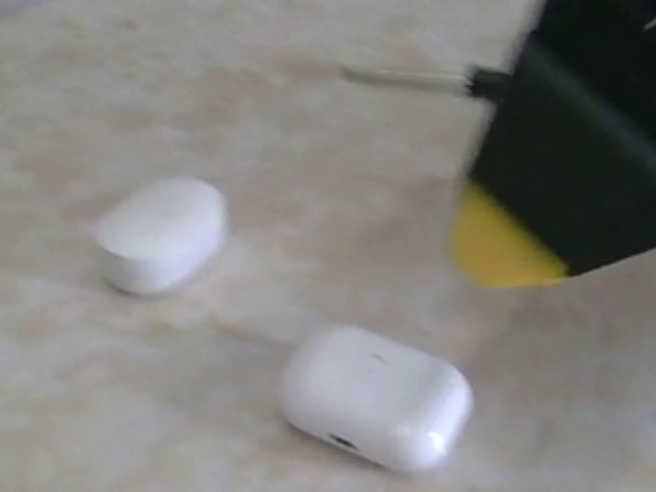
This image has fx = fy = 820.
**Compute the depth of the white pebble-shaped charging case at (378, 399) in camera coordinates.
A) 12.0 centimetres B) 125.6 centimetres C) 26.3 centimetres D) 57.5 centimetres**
C

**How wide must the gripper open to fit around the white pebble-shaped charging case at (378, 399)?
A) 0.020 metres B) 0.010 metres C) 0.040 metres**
C

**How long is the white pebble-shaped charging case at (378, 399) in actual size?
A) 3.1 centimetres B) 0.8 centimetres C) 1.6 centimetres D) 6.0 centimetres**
D

